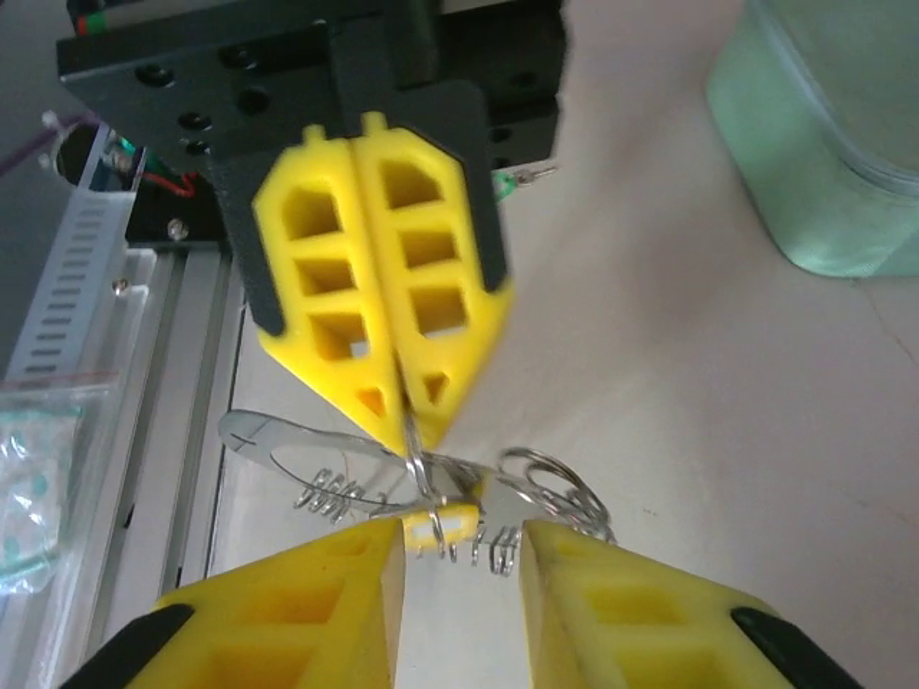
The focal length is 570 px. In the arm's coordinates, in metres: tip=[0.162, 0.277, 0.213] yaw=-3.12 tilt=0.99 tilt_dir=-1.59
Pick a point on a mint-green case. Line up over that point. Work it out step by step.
Mint-green case: pixel (814, 82)
Spot straight below the gripper: (436, 624)
Error right in the picture ~ 0.222 m
Error up in the picture ~ 0.293 m
Picture right, in the arm's axes = (cos(yaw), sin(yaw)) = (cos(-3.12), sin(-3.12)) = (-1.000, -0.022)
Picture up, in the arm's axes = (-sin(yaw), cos(yaw)) = (0.022, -1.000)
Move = error right * picture right + error up * picture up = 0.222 * (-1.000, -0.022) + 0.293 * (0.022, -1.000) = (-0.216, -0.298) m
Target = tip + move = (0.162, 0.277) + (-0.216, -0.298) = (-0.054, -0.021) m
Length of the move = sqrt((-0.216)**2 + (-0.298)**2) = 0.368 m
Lined up before moving (within 0.02 m)? 0.368 >= 0.02, so no
